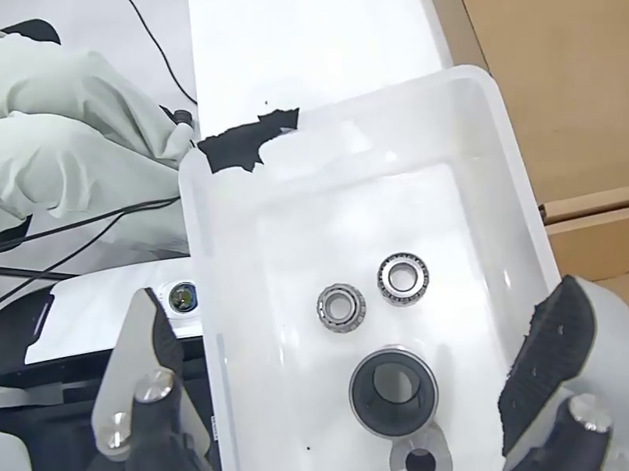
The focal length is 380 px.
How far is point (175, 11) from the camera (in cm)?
110.0
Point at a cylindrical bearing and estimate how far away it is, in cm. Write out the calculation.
Position in the image: (391, 390)
Edge pixels: (370, 354), (415, 430)
Span in the image = sqrt((415 - 370)^2 + (430 - 354)^2) = 88 px
Actual span ≈ 5.0 cm
Distance = focal length * actual span / span in the image = 380 * 5.0 / 88 = 21.6 cm
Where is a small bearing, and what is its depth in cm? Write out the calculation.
Position in the image: (402, 279)
Edge pixels: (403, 252), (403, 305)
Span in the image = 305 - 252 = 53 px
Actual span ≈ 3.9 cm
Distance = focal length * actual span / span in the image = 380 * 3.9 / 53 = 28.0 cm
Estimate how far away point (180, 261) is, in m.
0.61
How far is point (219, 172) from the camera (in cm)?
24.8
